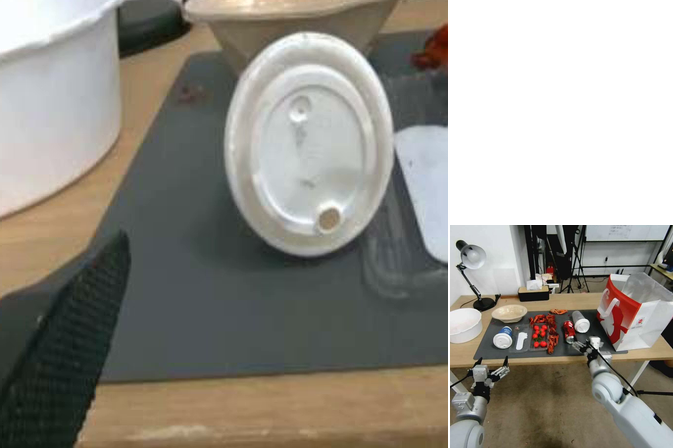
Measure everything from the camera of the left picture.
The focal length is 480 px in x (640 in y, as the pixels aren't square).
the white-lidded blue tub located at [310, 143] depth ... 0.24 m
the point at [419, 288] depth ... 0.22 m
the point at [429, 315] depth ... 0.22 m
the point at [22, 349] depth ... 0.08 m
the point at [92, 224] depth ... 0.34 m
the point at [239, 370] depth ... 0.22 m
